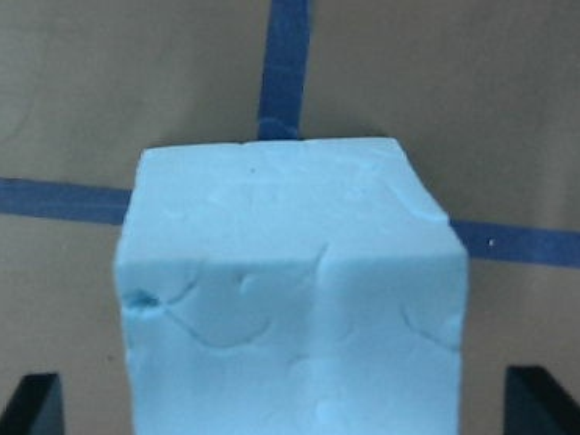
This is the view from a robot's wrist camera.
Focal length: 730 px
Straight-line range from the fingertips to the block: 5 cm.
